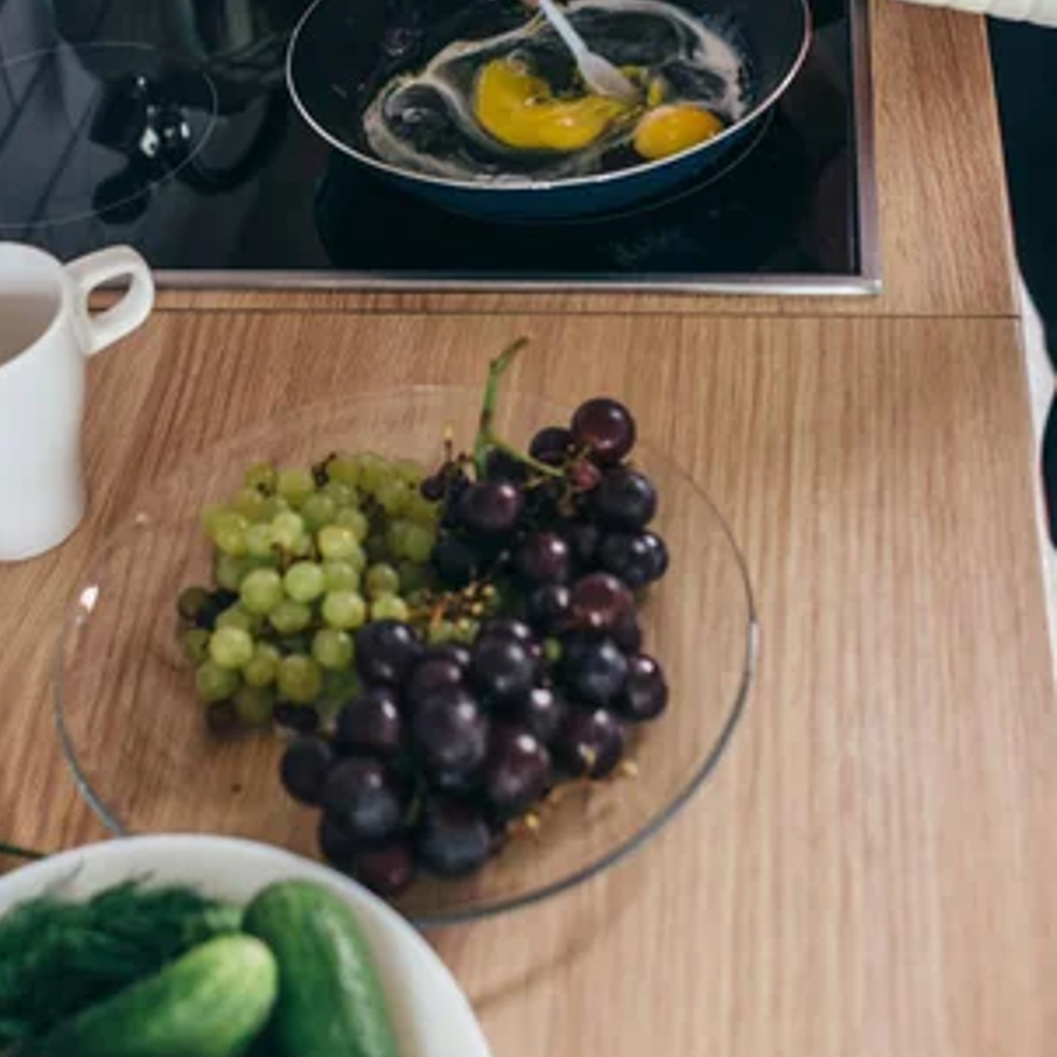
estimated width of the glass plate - 25.6 centimetres
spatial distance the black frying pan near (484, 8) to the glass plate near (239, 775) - 48.4 centimetres
